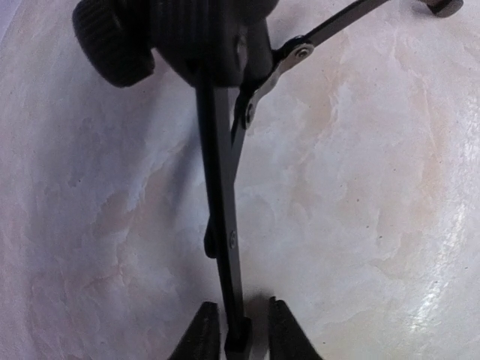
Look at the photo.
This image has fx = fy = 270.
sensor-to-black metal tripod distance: 4.0 cm.
